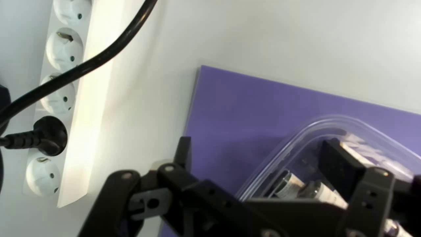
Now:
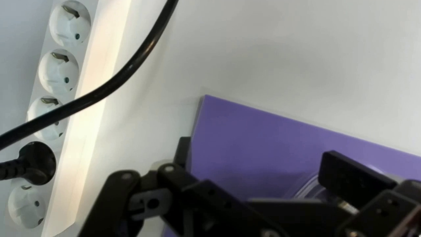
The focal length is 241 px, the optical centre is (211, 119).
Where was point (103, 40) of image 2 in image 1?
[104, 18]
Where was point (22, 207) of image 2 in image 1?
[39, 179]
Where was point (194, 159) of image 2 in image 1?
[194, 127]
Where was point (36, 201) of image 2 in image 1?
[51, 173]
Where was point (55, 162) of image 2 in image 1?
[67, 134]
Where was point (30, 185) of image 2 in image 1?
[45, 158]
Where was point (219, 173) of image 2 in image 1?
[218, 138]
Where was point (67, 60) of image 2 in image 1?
[71, 39]
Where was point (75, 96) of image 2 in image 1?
hidden
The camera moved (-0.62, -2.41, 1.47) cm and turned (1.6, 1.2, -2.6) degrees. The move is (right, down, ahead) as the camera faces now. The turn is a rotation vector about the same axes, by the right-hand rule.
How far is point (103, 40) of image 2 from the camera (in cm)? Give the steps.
Same point in image 1: (104, 18)
Lens distortion: small
Without the rotation = (104, 18) rotated by (-1.6, -1.2, 2.6) degrees = (104, 20)
Disparity in y = 20 - 40 = -20 px
Pixels from centre = 20 - 119 = -99 px
Depth = (focal length * move down - pixels from centre * move ahead) / disparity = (241 * (-2.41) - (-99) * 1.47) / (-20) = (-580.81 - (-145.53)) / (-20) = -435.28 / (-20) = 21.8 cm
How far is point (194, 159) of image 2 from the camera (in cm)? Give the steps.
Same point in image 1: (194, 127)
Lens distortion: small
Without the rotation = (194, 127) rotated by (-1.6, -1.2, 2.6) degrees = (188, 133)
Disparity in y = 133 - 159 = -26 px
Pixels from centre = 133 - 119 = 14 px
Depth = (focal length * move down - pixels from centre * move ahead) / disparity = (241 * (-2.41) - 14 * 1.47) / (-26) = (-580.81 - 20.58) / (-26) = -601.39 / (-26) = 23.1 cm
